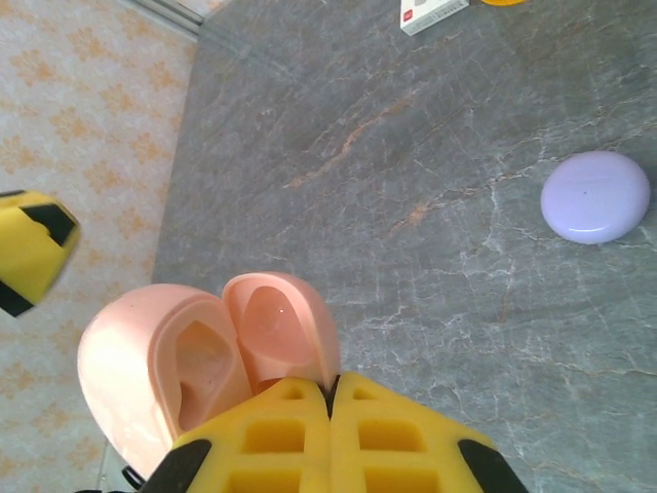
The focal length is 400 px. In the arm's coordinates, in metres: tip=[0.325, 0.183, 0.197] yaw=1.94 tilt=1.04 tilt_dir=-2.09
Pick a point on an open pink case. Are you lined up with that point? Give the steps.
Open pink case: pixel (206, 361)
Where the gripper would land if lowered straight down: (334, 394)
Gap right in the image: about -0.008 m
Gap up in the image: about 0.008 m
Image right, in the arm's axes = (cos(yaw), sin(yaw)) = (cos(1.94), sin(1.94)) = (-0.361, 0.933)
Image up, in the arm's axes = (-sin(yaw), cos(yaw)) = (-0.933, -0.361)
Move = gap right * image right + gap up * image up = -0.008 * (-0.361, 0.933) + 0.008 * (-0.933, -0.361) = (-0.005, -0.010) m
Goal = tip + move = (0.325, 0.183) + (-0.005, -0.010) = (0.320, 0.173) m
Distance to move = sqrt((-0.005)^2 + (-0.010)^2) = 0.011 m
Lined up (within 0.02 m)? 0.011 < 0.02, so yes
